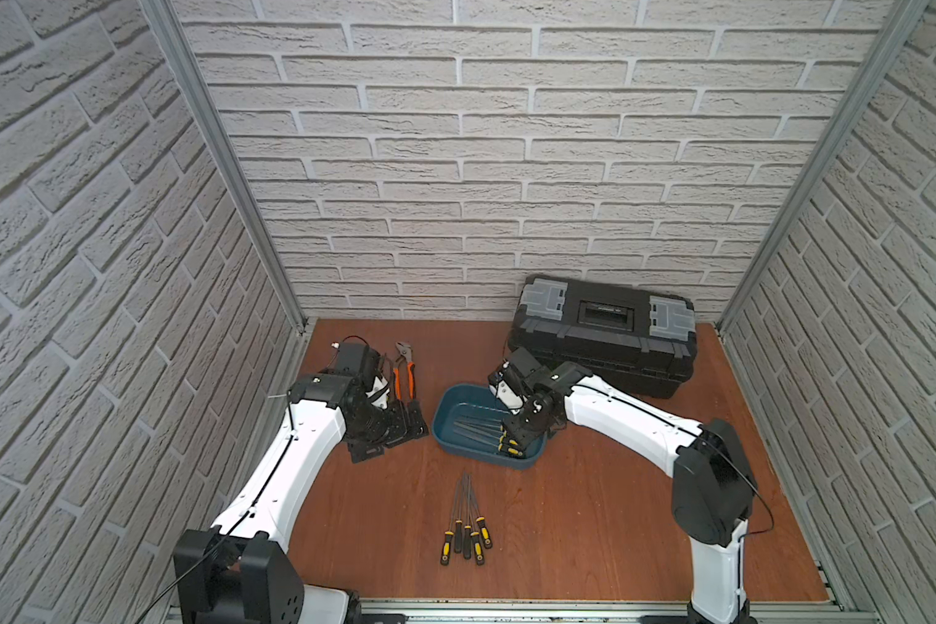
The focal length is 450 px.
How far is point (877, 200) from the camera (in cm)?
78.0
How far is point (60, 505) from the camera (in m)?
0.57
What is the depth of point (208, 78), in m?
0.81
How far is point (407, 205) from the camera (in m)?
1.00
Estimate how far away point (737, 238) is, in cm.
106.5
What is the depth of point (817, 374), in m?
0.92
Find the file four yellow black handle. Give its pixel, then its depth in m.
(479, 552), 0.837 m
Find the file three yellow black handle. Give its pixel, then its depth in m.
(467, 531), 0.867 m
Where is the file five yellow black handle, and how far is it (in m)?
(485, 537), 0.856 m
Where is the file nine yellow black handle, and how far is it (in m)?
(499, 436), 0.997 m
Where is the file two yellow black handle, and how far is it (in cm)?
(457, 525), 87.2 cm
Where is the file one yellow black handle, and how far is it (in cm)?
(445, 558), 83.1 cm
